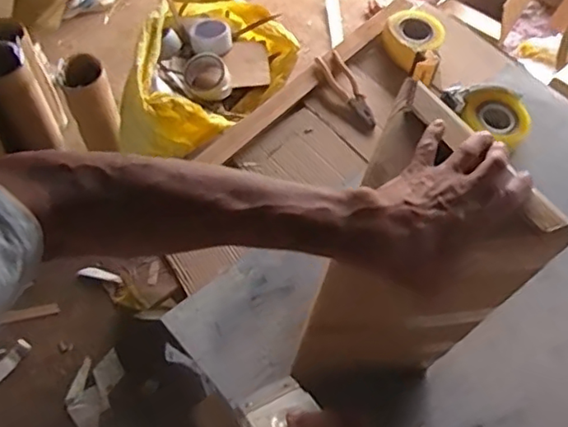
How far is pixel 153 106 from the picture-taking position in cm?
116.0

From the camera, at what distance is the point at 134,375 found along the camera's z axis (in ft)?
5.097

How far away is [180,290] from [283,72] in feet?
1.844

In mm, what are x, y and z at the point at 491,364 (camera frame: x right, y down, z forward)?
(322, 235, 907)

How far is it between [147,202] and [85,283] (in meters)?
1.434

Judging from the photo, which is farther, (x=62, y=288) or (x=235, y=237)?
(x=62, y=288)

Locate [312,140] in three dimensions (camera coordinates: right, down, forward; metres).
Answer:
(0.055, -0.142, 1.134)

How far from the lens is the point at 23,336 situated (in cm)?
164.2

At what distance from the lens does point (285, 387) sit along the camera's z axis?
0.608 m

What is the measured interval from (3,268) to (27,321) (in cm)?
147.1

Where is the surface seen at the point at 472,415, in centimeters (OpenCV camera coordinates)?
(28.1, 30.2, 87.2)

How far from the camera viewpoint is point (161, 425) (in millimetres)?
1494

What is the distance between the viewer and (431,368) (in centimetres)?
91.1

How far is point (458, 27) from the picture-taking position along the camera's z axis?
51.79 inches

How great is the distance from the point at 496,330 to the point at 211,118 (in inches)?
25.37

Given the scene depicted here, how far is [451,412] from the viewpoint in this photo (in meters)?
0.873

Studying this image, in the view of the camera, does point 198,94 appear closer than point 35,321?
Yes

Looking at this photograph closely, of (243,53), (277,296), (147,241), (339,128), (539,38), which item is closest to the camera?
(147,241)

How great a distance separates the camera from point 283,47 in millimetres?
1291

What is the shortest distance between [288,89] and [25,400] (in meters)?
1.060

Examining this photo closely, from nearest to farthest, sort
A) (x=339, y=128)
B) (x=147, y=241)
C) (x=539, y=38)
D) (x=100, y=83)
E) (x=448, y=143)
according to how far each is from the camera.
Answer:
1. (x=147, y=241)
2. (x=448, y=143)
3. (x=339, y=128)
4. (x=100, y=83)
5. (x=539, y=38)

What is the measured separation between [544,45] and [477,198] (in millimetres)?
2281

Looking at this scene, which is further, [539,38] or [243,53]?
[539,38]
